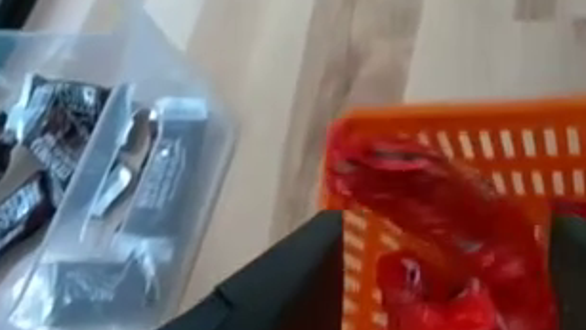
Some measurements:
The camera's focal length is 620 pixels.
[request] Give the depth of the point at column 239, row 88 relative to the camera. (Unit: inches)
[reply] 12.6 in
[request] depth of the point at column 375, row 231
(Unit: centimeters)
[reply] 21.8 cm
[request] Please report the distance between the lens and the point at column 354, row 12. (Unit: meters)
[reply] 0.304 m
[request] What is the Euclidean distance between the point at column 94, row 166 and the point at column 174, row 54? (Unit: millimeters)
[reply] 68 mm
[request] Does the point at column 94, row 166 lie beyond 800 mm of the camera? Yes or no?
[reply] No
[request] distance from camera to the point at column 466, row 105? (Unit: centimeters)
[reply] 18.8 cm
